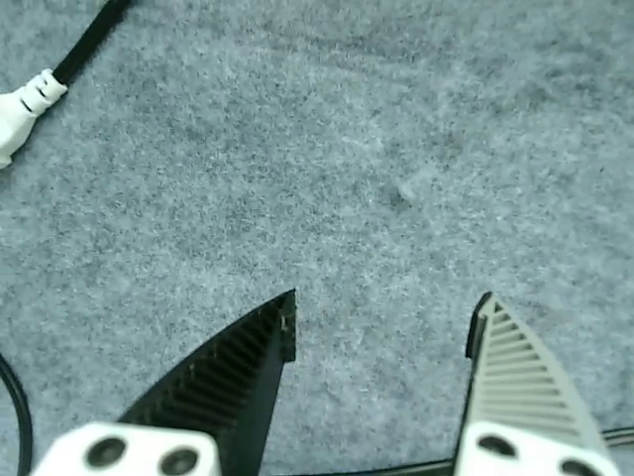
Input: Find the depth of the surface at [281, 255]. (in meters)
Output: approximately 0.150 meters
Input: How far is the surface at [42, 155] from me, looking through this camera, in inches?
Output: approximately 6.1 inches
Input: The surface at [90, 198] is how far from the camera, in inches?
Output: approximately 6.1 inches
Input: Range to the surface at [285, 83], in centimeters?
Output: approximately 14.2 centimeters
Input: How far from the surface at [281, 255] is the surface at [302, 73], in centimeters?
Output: approximately 5.8 centimeters
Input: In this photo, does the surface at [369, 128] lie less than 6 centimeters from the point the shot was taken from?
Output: no
